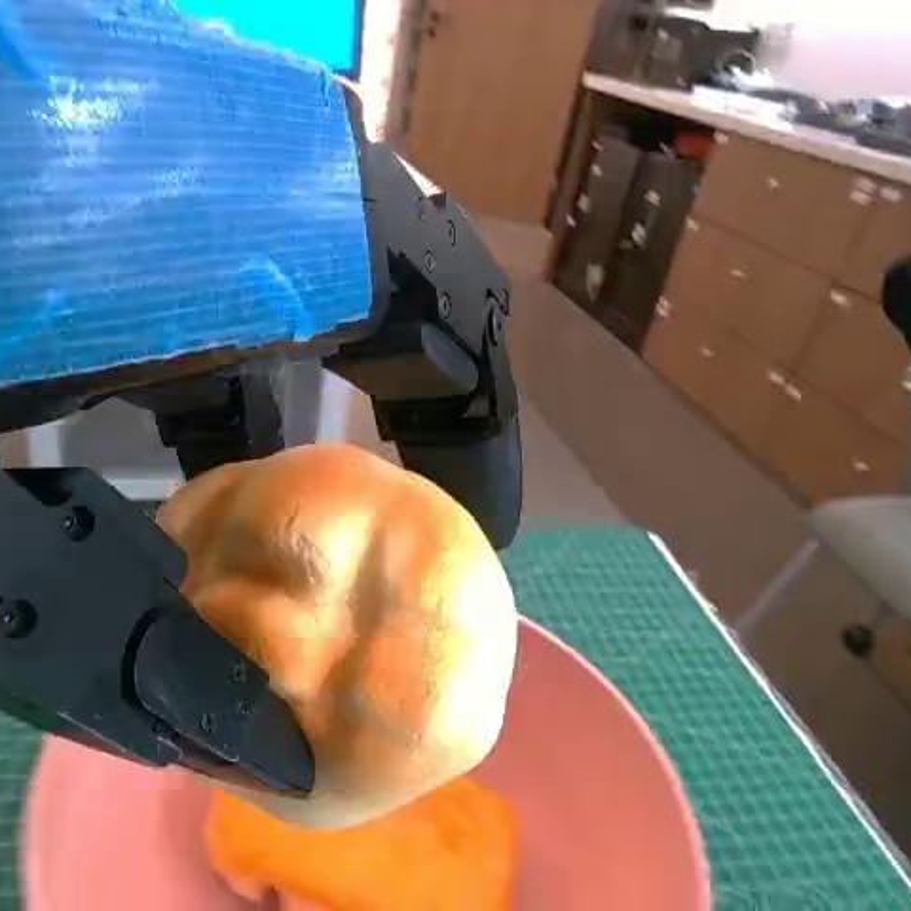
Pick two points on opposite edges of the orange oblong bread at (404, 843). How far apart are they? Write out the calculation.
Real size ≈ 9.6 cm
Endpoints: (205, 843), (515, 843)
Size in the image = 515 − 205 = 310 px
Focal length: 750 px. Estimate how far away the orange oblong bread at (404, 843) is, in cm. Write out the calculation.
Depth = focal length × real size ÷ size in the image = 750 × 9.6 ÷ 310 = 23.2 cm
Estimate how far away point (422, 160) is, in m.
3.597
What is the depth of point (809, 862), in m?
0.322
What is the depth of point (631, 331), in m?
2.865
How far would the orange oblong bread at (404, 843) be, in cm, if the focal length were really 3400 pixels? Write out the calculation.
Depth = focal length × real size ÷ size in the image = 3400 × 9.6 ÷ 310 = 105.3 cm
